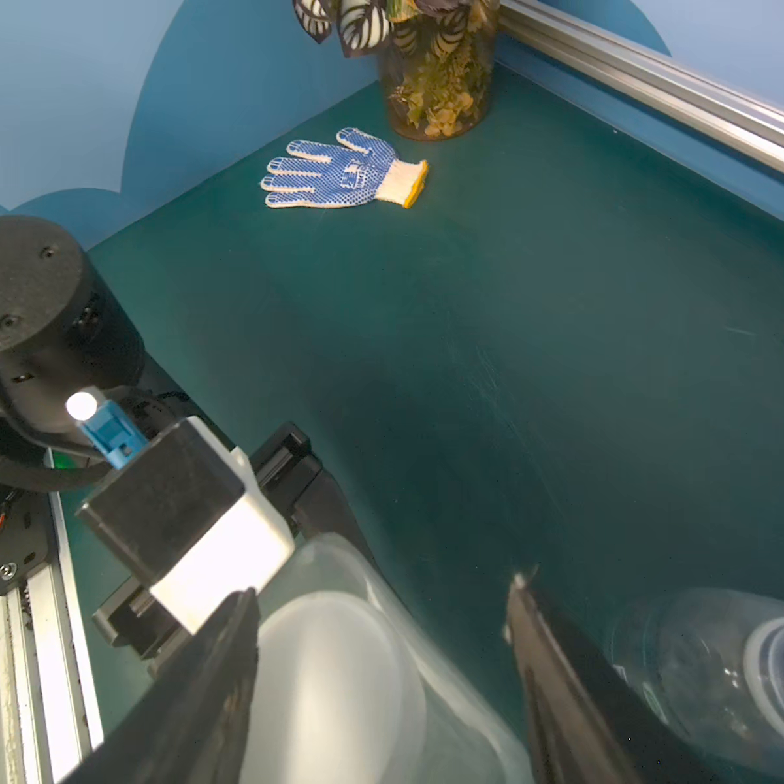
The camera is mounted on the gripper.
If the round bottle located at (x=766, y=678) and the fitted cap located at (x=330, y=673) swapped places, would the round bottle located at (x=766, y=678) look bigger to the camera afterward? yes
If the gripper always grabs whichever remaining object is closest to the camera, would it grab the fitted cap located at (x=330, y=673) earlier than the round bottle located at (x=766, y=678)? yes
In standard image coordinates, is the x value of the round bottle located at (x=766, y=678) greater than half the image width? yes
If a detector's box for the fitted cap located at (x=330, y=673) landed squarely on the round bottle located at (x=766, y=678), is the box displaced to the left or right of where it belongs? right
